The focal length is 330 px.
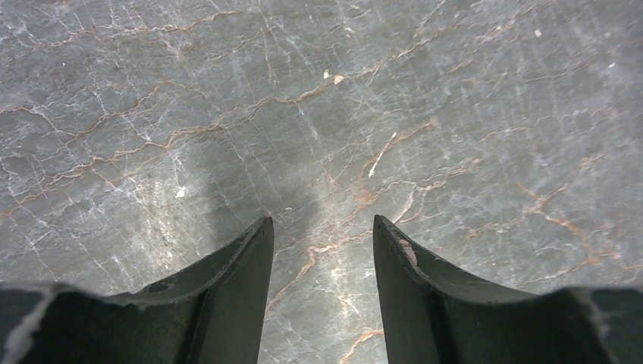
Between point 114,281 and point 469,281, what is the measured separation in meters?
0.169

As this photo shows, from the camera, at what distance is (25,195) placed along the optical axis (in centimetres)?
15.4

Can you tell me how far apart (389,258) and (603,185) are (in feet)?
0.843

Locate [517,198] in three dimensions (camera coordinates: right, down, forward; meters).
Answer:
(0.140, 0.011, 0.238)

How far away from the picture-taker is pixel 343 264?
0.201m

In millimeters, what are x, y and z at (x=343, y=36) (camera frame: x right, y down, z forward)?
(10, -88, 196)

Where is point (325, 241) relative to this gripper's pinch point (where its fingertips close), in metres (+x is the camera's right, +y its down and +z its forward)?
(0.001, 0.017, 0.048)

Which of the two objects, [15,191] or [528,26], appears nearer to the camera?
[15,191]

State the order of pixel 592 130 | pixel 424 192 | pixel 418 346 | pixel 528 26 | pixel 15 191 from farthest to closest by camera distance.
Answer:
pixel 592 130 > pixel 528 26 > pixel 424 192 > pixel 15 191 > pixel 418 346

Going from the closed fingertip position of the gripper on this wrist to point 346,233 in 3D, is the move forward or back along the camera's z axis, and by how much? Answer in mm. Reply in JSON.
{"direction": "forward", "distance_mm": 51}

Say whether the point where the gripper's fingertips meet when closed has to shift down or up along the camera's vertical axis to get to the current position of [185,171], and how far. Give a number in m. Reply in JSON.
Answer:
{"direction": "up", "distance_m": 0.025}

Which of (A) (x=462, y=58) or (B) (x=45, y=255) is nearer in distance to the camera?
(B) (x=45, y=255)

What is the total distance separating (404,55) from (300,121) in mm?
81

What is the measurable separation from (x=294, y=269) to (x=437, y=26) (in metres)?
0.181

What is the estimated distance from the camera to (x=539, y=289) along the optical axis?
0.247 metres

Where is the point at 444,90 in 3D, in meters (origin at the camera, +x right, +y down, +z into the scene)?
(0.079, -0.062, 0.218)

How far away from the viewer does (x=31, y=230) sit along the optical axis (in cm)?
15.5

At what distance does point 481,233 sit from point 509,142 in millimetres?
69

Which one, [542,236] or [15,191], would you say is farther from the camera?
[542,236]

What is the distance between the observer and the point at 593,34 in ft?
0.837

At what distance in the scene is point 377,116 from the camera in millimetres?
204

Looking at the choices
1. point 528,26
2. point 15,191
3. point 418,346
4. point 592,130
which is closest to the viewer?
point 418,346

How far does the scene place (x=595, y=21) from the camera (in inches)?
10.06

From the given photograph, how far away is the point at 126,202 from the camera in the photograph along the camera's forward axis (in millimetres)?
166

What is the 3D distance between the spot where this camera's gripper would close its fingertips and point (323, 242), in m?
0.050

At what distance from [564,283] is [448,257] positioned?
0.367 ft

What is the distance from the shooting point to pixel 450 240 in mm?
223
